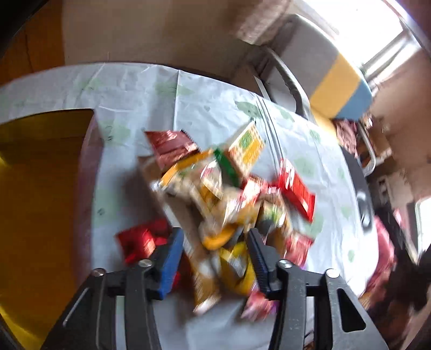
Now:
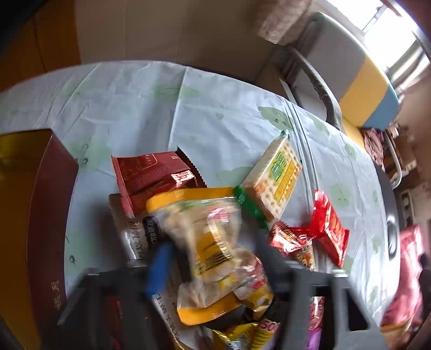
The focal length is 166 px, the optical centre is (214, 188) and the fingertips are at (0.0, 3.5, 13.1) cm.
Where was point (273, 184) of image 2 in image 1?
[242, 151]
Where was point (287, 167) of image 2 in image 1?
[252, 141]
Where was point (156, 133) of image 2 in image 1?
[163, 119]
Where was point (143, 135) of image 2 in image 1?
[153, 121]
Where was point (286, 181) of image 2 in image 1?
[252, 150]
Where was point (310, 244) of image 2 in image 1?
[279, 195]
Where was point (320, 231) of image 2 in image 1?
[286, 188]
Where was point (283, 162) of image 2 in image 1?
[250, 138]
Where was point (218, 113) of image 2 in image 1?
[205, 106]
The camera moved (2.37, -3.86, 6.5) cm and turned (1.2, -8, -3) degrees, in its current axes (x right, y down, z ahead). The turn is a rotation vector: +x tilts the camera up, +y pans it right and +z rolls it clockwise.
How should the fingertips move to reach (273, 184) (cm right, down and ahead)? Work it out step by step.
Same point in image 1: (242, 151)
Lens distortion: small
Corrected for the turn = (242, 151) rotated by (-1.2, 8, 3) degrees = (268, 156)
Shift in y = 156 − 184 = -28 px
Pixels from centre = 156 − 188 = -32 px
Depth = (focal length × move down − pixels from centre × move ahead) / shift = (166 × (-3.86) − (-32) × 6.5) / (-28) = (-640.76 − (-208)) / (-28) = -432.76 / (-28) = 15.5 cm
Right of the camera ≈ 5.8 cm
Down from the camera ≈ -0.4 cm
Offset = (right, down, depth) − fingertips = (5.8, -0.4, 15.5) − (0.0, 3.5, 13.1) = (5.8, -3.9, 2.4) cm
Would closing now pinch that exact spot? no
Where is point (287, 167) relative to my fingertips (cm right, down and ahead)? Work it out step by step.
Same point in image 1: (252, 141)
Lens distortion: too large to triangulate
Depth by eye ≈ 16.3 cm
Right of the camera ≈ 7.7 cm
Down from the camera ≈ -2.1 cm
Offset = (right, down, depth) − fingertips = (7.7, -2.1, 16.3) − (0.0, 3.5, 13.1) = (7.7, -5.6, 3.2) cm
Would closing now pinch that exact spot? no
